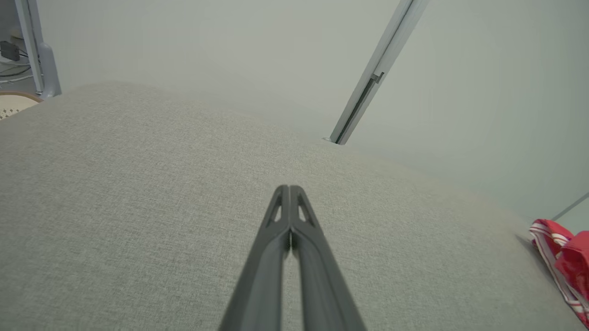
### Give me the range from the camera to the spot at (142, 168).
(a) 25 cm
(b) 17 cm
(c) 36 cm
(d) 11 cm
a

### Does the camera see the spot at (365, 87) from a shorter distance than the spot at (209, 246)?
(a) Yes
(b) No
b

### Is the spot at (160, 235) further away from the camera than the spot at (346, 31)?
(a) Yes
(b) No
b

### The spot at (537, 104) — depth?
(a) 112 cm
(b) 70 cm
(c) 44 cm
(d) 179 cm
b

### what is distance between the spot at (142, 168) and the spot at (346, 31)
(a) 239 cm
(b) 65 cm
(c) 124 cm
b

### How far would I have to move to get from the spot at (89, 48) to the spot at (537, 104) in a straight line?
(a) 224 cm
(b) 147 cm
b

